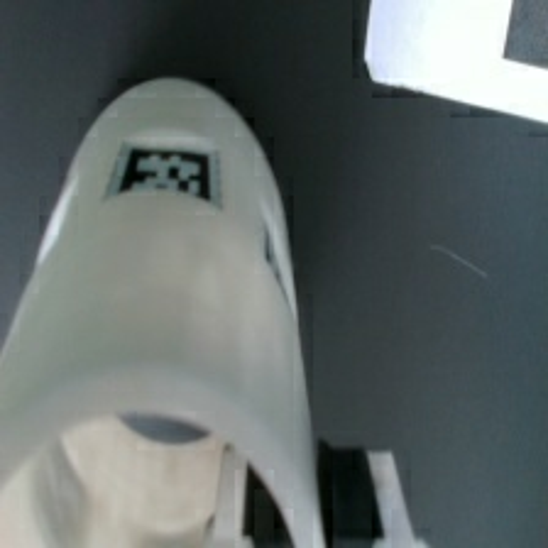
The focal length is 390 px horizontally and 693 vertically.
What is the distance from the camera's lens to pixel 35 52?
0.470ft

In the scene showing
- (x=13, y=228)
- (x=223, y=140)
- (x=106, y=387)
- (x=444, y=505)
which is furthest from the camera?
(x=444, y=505)

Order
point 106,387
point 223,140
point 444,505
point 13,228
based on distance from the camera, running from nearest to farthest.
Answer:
point 106,387
point 223,140
point 13,228
point 444,505

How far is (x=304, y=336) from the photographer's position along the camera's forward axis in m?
0.168

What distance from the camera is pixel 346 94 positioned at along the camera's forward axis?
0.491ft

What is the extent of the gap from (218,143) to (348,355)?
3.14 inches

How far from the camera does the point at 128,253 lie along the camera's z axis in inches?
3.65

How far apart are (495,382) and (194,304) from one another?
0.484ft

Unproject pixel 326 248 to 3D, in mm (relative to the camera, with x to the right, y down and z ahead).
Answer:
(20, -5, 161)

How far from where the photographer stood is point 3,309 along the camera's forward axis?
0.161 metres

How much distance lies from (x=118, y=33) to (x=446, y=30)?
0.399 ft

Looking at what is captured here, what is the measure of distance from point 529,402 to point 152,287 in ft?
0.566

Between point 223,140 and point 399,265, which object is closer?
point 223,140

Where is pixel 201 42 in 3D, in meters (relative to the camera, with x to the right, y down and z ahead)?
(-0.028, -0.048, 0.144)

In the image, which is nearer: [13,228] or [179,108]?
[179,108]

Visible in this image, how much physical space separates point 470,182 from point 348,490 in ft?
0.311

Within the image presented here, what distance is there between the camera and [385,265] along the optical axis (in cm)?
16.3

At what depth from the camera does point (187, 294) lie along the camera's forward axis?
0.294 feet

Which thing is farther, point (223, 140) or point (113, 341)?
point (223, 140)

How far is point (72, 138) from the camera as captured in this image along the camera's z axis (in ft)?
0.490

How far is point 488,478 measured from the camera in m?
0.184

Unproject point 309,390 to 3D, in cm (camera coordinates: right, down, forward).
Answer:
(1.4, 3.0, 17.3)

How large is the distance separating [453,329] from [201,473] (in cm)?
11.4
